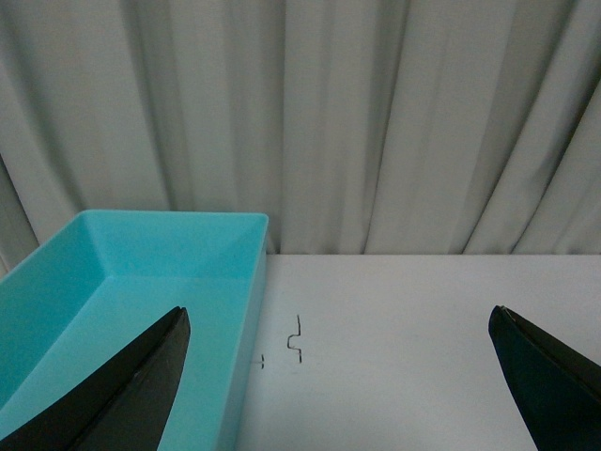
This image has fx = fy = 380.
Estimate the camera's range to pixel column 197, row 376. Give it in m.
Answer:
0.384
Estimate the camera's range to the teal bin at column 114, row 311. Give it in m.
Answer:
0.462
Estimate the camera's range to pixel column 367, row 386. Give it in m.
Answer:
0.380
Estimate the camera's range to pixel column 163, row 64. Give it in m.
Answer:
0.424
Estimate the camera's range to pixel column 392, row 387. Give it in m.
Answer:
0.380
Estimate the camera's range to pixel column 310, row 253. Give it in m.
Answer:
0.571
